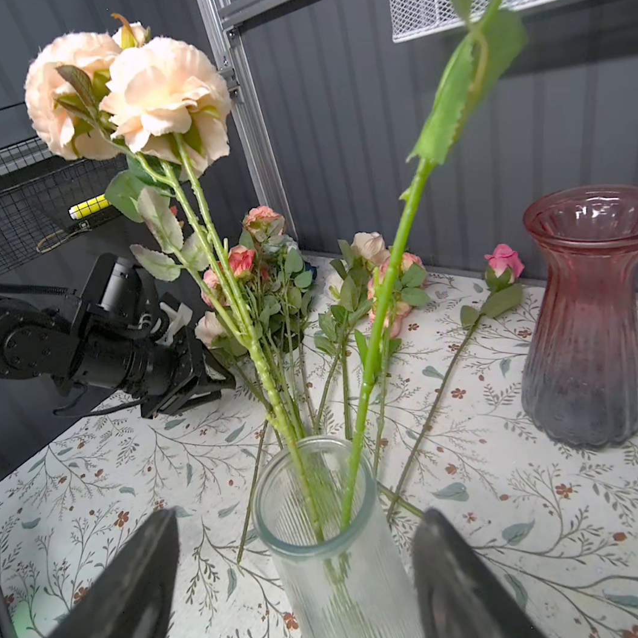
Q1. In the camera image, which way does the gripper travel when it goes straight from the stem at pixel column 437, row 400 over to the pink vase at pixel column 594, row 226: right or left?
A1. right

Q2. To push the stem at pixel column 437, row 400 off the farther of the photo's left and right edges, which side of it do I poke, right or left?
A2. right

